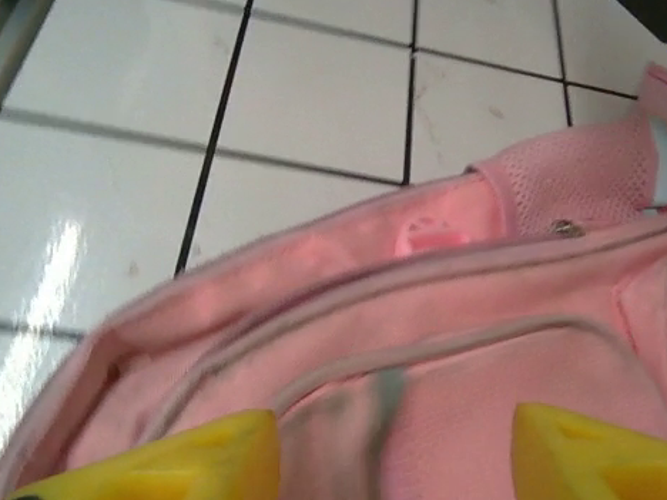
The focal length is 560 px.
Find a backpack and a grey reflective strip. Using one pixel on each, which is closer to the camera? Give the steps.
Backpack: at (629, 272), depth ≈ 22.1 cm
Grey reflective strip: at (663, 191), depth ≈ 24.9 cm
Depths: 22.1 < 24.9
Closer to the camera: backpack
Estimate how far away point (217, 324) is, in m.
0.188
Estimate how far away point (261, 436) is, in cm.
8.3
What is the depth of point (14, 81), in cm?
27.0
